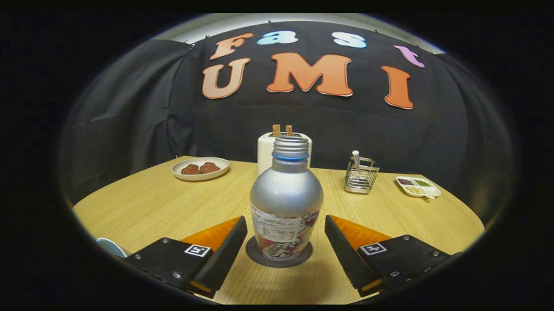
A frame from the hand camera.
Is the silver bottle nearer the camera than the spot at <160, 154>, or is it the reverse? Don't guess: give "can't see it" if it isn't shown.
=> The silver bottle, by the look of it.
